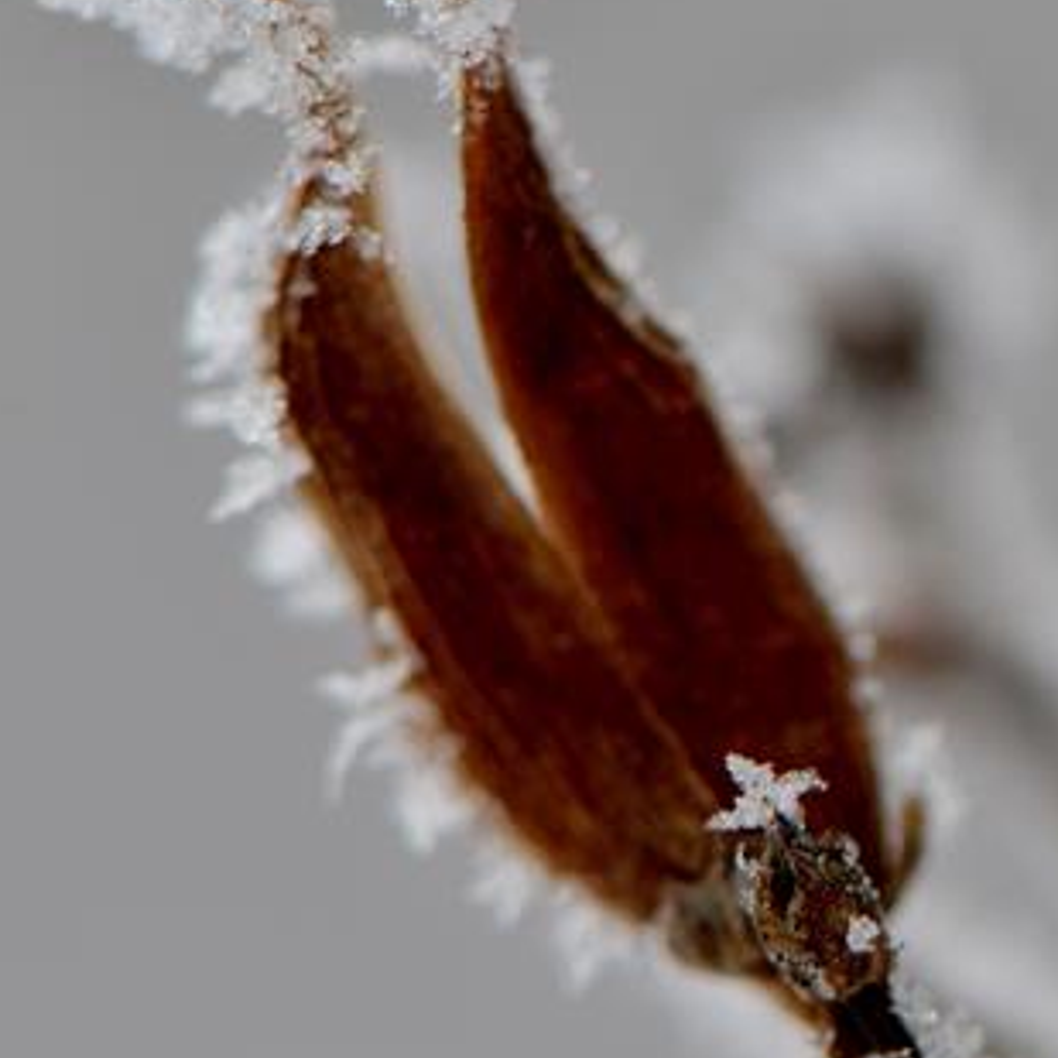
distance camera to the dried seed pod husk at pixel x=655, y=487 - 6.2 cm.
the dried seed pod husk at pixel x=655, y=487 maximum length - 1.2 cm.
